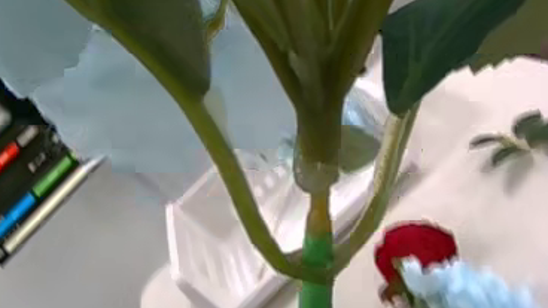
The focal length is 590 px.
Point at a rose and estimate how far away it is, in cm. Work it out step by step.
Location: (429, 246)
Edge pixels: (379, 272), (441, 229)
Size in pixels = √((441 − 379)² + (272 − 229)²) = 75 px
Physical size ≈ 7.5 cm
Distance from the camera = focal length × physical size / size in pixels = 590 × 7.5 / 75 = 59.0 cm
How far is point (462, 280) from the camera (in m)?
0.449
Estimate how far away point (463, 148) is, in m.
0.752
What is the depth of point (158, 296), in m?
1.047
